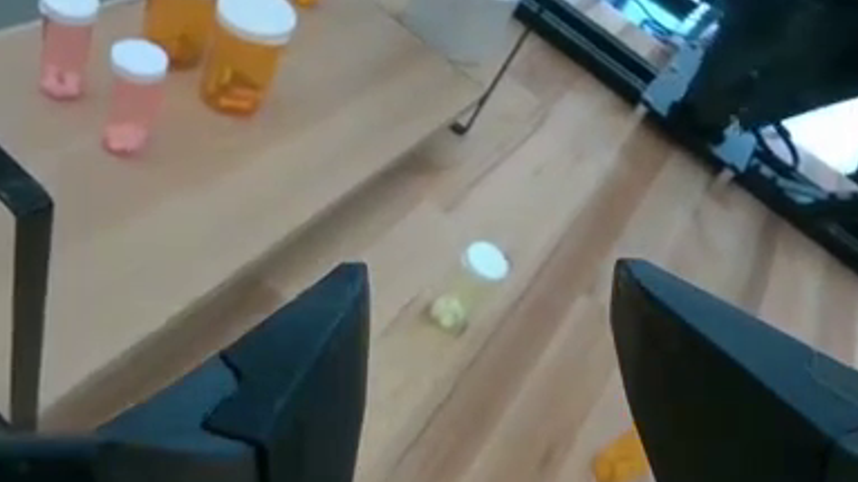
<question>Which way — right or left — should the gripper move to line up with the small pinkish bottle at (x=135, y=57)?</question>
<answer>left</answer>
<question>left or right: which way does the small pinkish bottle at (x=135, y=57) go to reach the pale yellowish medicine bottle at (x=485, y=272)?</question>
<answer>right</answer>
<question>Moving the gripper 0.6 metres ahead, are its fingertips left short of the pale yellowish medicine bottle at (x=485, y=272)? Write 1 for yes and 0 for no.</question>
<answer>0</answer>
<question>To reach the pale yellowish medicine bottle at (x=485, y=272), which vertical direction in the picture must the small pinkish bottle at (x=135, y=57) travel?</question>
<answer>down</answer>
